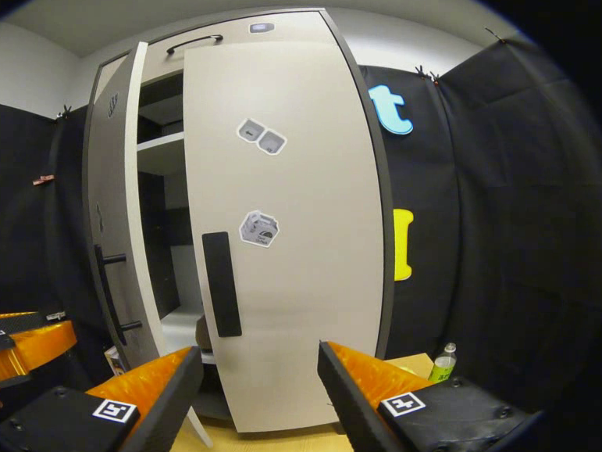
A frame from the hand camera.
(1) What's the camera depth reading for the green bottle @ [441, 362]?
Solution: 52.3 centimetres
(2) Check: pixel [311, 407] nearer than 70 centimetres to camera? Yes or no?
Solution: yes
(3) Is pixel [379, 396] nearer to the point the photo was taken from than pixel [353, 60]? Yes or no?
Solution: yes
